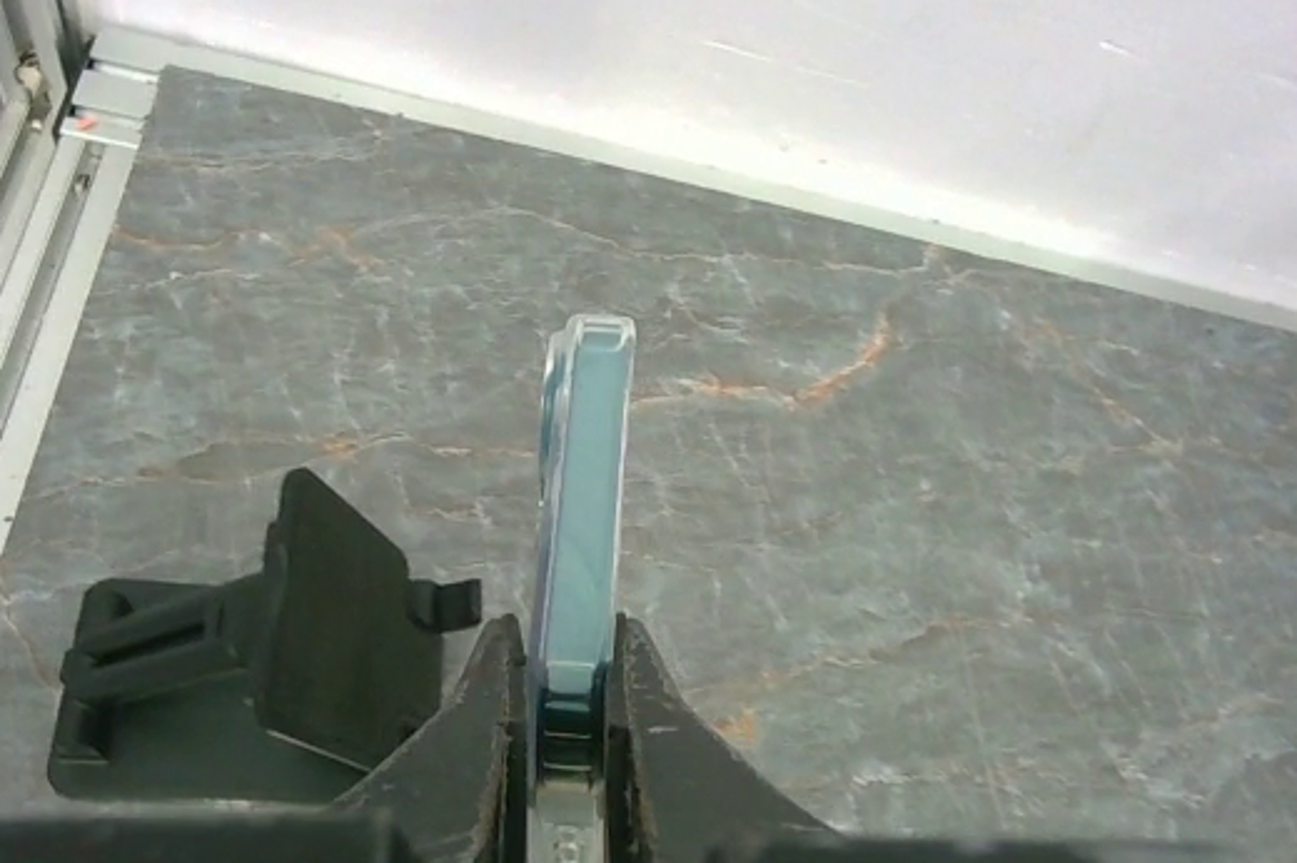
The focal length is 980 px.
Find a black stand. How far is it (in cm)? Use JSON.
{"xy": [265, 687], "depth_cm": 21.7}
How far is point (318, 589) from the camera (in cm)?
24.1
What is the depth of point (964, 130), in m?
0.483
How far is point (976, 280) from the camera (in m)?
0.500
